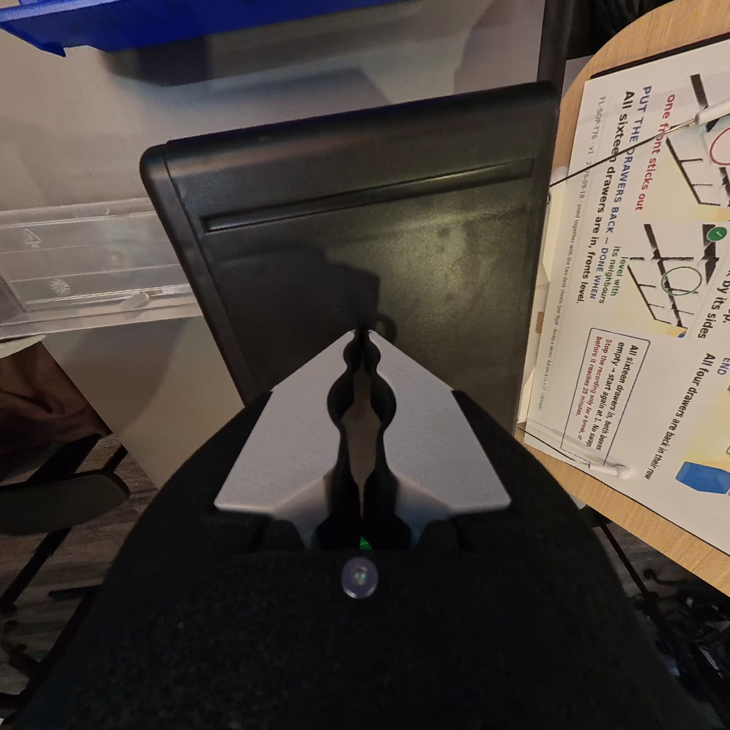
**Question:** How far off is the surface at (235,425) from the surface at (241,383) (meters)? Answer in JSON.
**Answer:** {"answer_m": 0.087}

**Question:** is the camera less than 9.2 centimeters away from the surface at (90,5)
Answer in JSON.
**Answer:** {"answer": false}

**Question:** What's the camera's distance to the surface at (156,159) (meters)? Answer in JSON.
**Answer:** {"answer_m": 0.114}

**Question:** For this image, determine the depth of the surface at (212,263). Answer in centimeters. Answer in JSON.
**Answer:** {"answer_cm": 13.2}

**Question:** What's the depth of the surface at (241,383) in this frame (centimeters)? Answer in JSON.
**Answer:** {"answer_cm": 16.4}

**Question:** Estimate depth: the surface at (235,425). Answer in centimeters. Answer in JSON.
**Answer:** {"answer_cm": 8.3}

